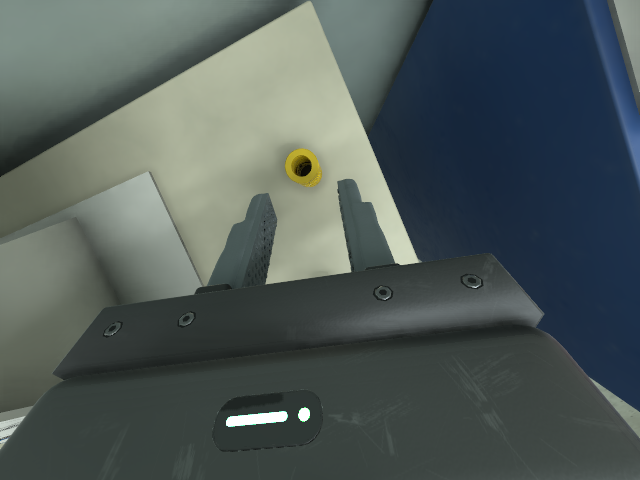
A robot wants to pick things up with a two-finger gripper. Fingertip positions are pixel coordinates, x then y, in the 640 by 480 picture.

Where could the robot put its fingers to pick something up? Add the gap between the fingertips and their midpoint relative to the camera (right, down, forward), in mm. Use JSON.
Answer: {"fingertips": [[287, 191], [327, 150]], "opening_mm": 45, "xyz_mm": [-10, -54, 195]}

